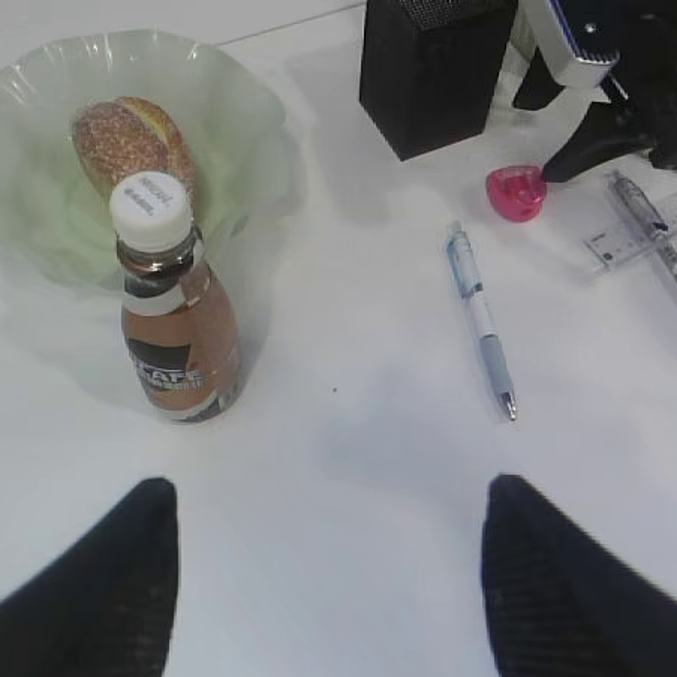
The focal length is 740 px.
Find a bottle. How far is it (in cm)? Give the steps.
Position in the image: (177, 310)
Endpoints: (124, 312), (217, 281)
Span in the image = sqrt((217 - 124)^2 + (312 - 281)^2) = 98 px
Actual span ≈ 4.6 cm
Depth = focal length * actual span / span in the image = 740 * 4.6 / 98 = 34.7 cm
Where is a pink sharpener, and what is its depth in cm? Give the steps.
Position in the image: (514, 187)
Endpoints: (489, 193), (545, 193)
Span in the image = 545 - 489 = 56 px
Actual span ≈ 3.8 cm
Depth = focal length * actual span / span in the image = 740 * 3.8 / 56 = 50.2 cm
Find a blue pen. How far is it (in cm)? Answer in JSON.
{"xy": [460, 250], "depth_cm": 48.7}
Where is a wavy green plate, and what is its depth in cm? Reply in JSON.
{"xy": [21, 193], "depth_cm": 49.5}
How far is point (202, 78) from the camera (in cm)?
51.7
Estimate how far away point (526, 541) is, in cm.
9.7
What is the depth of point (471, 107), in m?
0.526
